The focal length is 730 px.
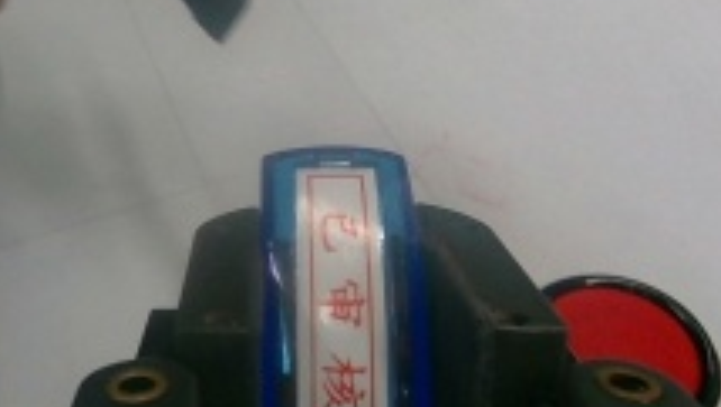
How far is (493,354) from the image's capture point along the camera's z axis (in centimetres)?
7.6

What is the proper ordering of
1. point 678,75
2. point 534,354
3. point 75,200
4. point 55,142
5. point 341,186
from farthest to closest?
point 678,75
point 55,142
point 75,200
point 341,186
point 534,354

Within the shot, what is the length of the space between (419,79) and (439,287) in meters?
0.31

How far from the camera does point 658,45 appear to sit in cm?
41.2

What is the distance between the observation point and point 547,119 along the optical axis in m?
0.37

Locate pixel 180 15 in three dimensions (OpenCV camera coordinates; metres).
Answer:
(-0.107, -0.112, 0.428)

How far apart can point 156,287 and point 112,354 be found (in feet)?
0.11

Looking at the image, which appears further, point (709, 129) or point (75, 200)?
point (709, 129)

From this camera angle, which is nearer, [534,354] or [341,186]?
[534,354]

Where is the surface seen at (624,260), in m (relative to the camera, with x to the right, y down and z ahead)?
(0.107, 0.024, 0.313)

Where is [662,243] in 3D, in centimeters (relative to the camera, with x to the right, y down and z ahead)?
(12.3, 1.7, 31.9)

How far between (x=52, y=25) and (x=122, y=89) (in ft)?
0.27

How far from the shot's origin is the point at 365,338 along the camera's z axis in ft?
0.29

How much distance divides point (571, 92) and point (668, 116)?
1.82 inches

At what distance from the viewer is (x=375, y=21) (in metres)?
0.42

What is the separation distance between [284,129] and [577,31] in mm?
174

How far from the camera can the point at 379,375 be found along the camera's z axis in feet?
0.29

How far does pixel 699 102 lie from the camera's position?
38.2 centimetres

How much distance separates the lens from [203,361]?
75 mm

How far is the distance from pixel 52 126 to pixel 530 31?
0.26 meters

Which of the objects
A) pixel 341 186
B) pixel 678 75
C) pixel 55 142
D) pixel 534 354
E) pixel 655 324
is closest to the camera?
pixel 534 354

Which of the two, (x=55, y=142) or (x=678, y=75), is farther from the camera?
(x=678, y=75)

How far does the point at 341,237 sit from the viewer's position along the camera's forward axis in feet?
0.31
